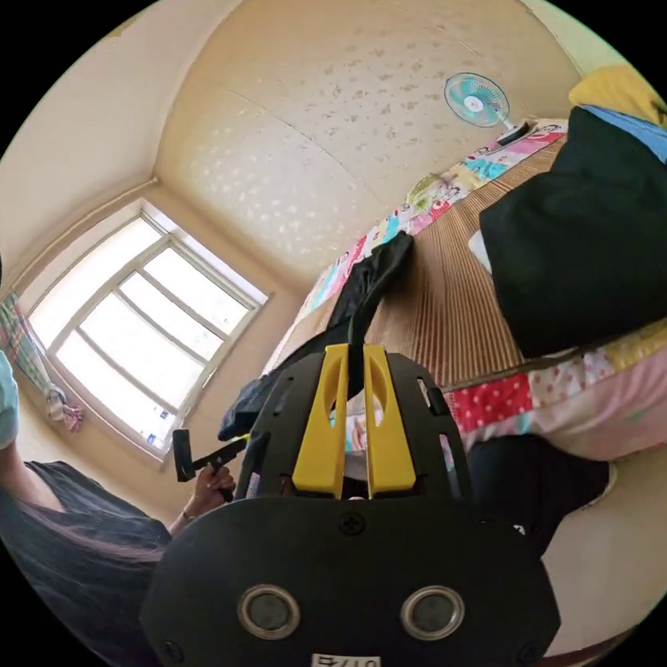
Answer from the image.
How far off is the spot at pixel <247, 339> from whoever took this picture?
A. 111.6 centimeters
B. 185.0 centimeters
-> B
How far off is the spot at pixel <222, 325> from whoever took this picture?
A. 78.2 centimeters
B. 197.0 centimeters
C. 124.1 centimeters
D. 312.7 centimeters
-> B
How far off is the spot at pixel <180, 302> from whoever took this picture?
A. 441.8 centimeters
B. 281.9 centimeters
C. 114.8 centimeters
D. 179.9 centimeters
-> D
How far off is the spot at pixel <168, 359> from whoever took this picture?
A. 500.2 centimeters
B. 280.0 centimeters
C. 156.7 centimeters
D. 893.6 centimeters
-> C
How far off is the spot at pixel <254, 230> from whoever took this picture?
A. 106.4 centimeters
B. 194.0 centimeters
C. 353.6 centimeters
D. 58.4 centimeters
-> B
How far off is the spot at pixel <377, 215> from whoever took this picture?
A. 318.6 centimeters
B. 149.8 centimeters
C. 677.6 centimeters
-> B
